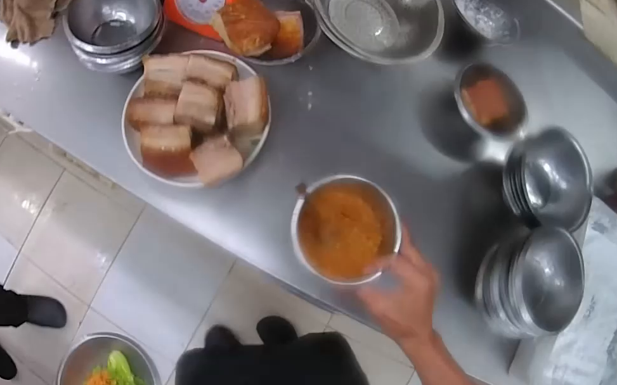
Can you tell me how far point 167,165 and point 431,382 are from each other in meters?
0.424

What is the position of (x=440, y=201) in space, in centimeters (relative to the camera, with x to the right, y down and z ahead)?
(21.8, 1.4, 61.5)

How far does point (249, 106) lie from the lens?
0.516m

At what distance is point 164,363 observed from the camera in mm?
1210

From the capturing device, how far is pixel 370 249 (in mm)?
468

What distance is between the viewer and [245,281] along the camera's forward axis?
1.220 metres

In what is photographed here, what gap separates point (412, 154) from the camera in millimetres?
629

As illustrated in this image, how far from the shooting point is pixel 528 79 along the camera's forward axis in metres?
0.694

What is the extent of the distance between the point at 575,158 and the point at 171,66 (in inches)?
25.37

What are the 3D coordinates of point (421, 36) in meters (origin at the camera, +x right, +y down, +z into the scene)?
(0.207, -0.282, 0.643)

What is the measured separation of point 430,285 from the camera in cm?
39.8

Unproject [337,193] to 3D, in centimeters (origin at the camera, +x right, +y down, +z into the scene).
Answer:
(3.7, 0.1, 49.9)

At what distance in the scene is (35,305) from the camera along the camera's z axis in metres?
1.133

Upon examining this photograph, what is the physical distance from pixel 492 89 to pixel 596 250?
1.238ft

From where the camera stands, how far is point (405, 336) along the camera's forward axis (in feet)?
1.277

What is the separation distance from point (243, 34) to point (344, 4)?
205mm
